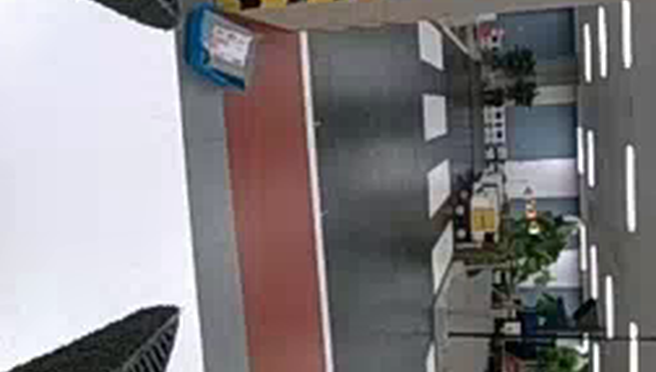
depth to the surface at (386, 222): 472 cm
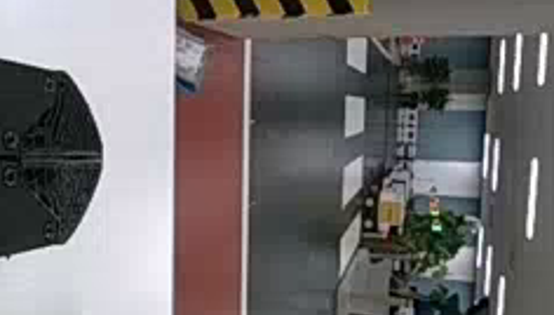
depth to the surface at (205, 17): 214 cm
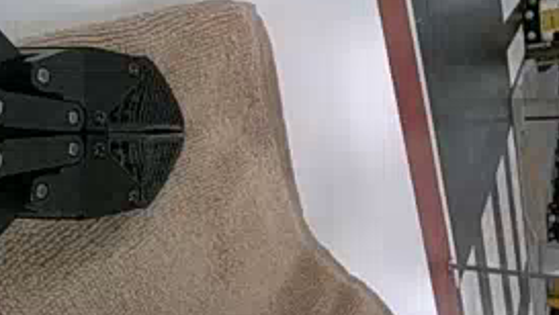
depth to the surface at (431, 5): 281 cm
